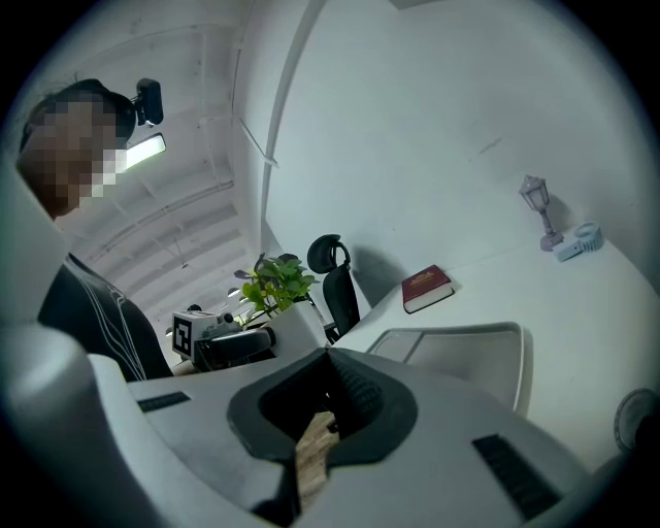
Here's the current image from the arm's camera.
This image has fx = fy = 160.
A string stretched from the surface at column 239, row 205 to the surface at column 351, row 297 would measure 302.2 cm.
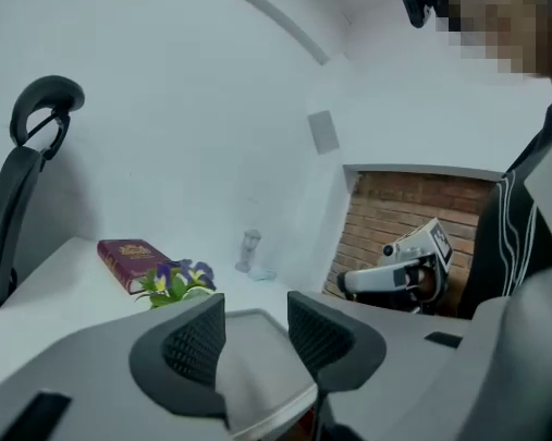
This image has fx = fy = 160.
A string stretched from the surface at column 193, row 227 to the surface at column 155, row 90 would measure 51.3 cm.
